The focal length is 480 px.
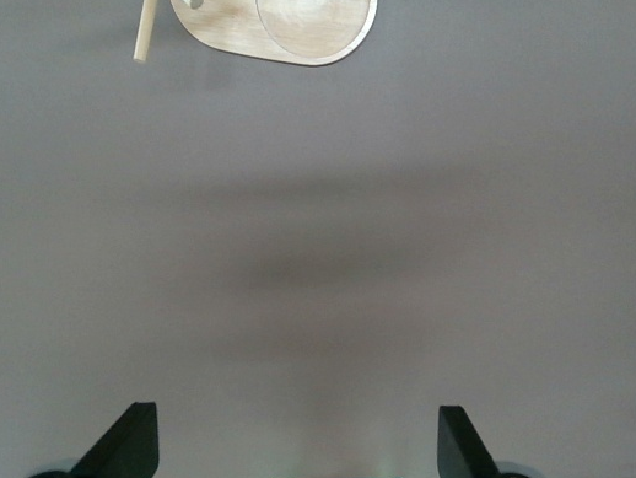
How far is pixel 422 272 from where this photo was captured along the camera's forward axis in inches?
23.48

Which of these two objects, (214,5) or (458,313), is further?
(458,313)

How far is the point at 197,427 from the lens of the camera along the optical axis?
2.222 ft

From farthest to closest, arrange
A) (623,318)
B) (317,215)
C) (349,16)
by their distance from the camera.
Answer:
1. (623,318)
2. (317,215)
3. (349,16)

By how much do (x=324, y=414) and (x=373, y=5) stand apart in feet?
1.716

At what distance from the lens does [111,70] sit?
20.63 inches

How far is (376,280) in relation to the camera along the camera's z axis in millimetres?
601

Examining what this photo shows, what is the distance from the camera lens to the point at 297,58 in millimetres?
513

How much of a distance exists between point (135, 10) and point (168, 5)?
36mm

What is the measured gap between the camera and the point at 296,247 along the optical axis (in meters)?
0.588

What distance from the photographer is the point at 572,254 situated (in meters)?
0.586

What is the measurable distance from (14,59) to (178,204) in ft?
0.762

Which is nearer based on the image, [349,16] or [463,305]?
[349,16]

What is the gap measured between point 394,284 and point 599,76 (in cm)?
33.4

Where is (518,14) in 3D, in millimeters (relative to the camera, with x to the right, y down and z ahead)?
(215, -241, 499)

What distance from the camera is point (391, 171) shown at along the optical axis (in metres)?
0.556

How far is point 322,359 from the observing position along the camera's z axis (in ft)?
2.097

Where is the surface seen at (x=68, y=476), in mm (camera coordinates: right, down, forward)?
(-57, 54, 109)

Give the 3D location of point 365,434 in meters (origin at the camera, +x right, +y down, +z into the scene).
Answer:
(0.068, 0.278, 0.679)

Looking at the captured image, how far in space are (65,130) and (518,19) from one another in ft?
1.701

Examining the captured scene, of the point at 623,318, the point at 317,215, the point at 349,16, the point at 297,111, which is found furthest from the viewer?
the point at 623,318

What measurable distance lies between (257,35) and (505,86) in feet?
0.915
